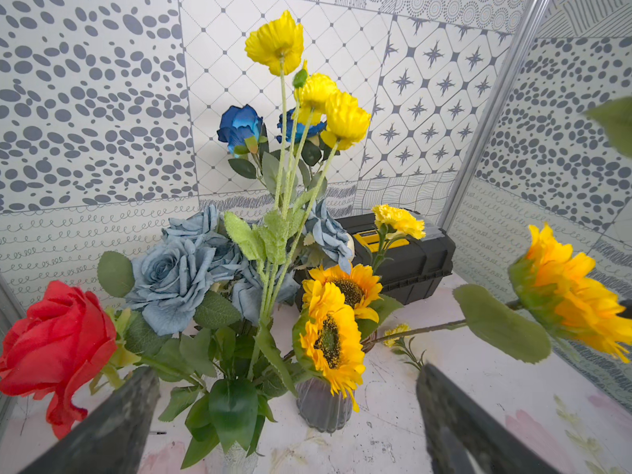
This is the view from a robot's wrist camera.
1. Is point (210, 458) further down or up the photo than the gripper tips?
down
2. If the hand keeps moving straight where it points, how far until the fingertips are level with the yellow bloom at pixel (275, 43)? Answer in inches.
9.6 inches
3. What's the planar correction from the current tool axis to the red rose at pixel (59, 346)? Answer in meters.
0.127 meters left / 0.033 meters down
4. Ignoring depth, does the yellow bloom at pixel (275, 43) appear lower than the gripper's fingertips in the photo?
no
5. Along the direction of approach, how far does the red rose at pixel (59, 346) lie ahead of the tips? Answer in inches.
1.7 inches
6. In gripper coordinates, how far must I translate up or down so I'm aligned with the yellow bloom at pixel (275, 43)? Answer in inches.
4.8 inches up
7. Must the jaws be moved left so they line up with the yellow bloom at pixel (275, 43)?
yes
